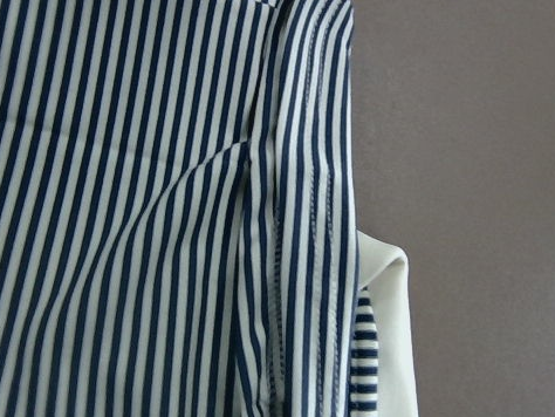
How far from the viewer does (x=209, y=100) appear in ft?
0.72

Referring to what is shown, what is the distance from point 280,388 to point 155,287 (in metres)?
0.06

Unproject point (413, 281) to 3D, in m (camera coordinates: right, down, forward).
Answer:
(0.060, 0.032, 0.237)

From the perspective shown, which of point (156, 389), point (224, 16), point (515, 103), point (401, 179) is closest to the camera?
point (156, 389)

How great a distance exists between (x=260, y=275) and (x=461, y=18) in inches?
7.20

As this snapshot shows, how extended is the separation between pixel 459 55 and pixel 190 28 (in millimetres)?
140

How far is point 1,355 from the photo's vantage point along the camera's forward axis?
18.1 cm

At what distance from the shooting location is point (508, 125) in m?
0.27

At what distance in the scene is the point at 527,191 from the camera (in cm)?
26.7

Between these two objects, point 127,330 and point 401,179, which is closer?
point 127,330

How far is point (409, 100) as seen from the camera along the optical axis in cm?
26.0

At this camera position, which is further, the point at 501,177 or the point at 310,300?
the point at 501,177

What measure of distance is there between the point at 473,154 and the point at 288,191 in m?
0.11

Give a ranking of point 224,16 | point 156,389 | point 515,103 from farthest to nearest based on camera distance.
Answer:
point 515,103 > point 224,16 > point 156,389

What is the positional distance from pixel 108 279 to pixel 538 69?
0.801ft

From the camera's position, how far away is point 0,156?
0.20 m

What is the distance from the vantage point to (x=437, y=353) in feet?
0.76

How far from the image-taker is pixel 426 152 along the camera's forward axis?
0.26 metres

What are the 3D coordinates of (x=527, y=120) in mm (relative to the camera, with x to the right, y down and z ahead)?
(130, -46, 279)

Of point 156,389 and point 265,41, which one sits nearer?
point 156,389

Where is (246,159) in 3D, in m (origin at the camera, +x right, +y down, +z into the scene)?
(-0.012, -0.019, 0.214)

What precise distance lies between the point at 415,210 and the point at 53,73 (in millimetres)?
161

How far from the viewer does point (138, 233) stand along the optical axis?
7.78 inches
